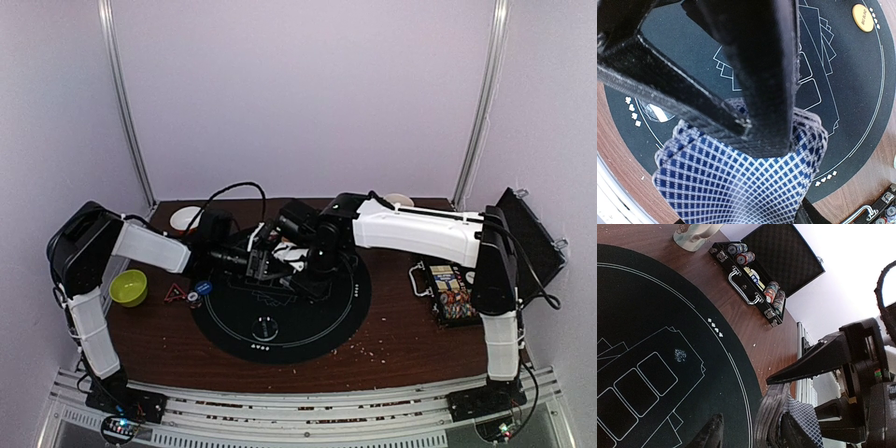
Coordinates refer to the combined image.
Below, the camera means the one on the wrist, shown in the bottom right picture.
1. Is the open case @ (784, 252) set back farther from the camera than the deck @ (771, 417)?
Yes
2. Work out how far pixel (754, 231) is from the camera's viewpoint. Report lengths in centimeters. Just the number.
49.9
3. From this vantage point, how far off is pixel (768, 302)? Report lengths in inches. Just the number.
16.9
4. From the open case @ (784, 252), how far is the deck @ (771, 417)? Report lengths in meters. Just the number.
0.602
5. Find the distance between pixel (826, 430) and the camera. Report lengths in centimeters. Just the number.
10.6
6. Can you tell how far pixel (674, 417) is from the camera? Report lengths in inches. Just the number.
5.9
